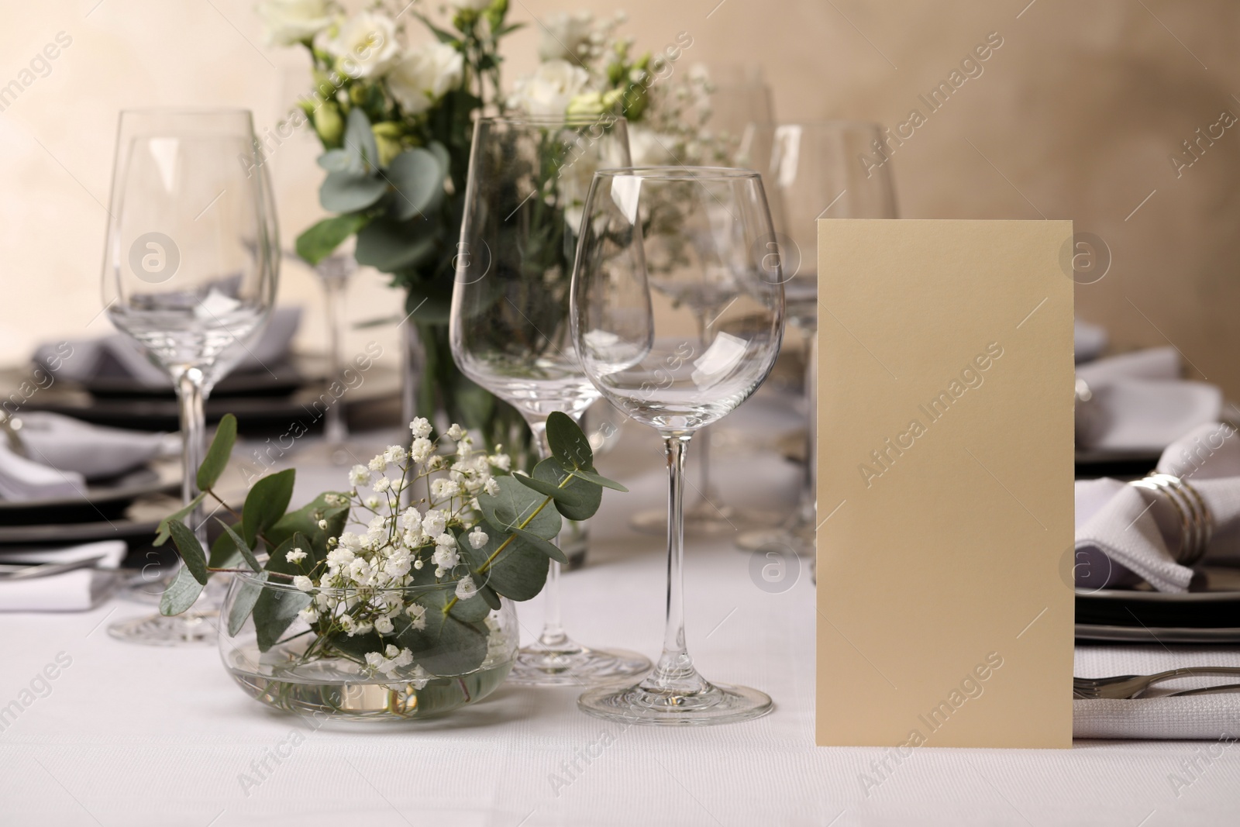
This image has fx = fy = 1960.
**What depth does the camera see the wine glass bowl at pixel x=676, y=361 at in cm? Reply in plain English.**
I'd estimate 72.3 cm.

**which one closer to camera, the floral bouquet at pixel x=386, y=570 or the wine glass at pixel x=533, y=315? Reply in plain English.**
The floral bouquet is closer.

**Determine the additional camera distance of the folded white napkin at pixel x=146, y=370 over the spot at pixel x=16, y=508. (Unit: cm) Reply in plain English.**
Roughly 37.2 cm.

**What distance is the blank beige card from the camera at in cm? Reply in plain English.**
It's about 72.4 cm away.

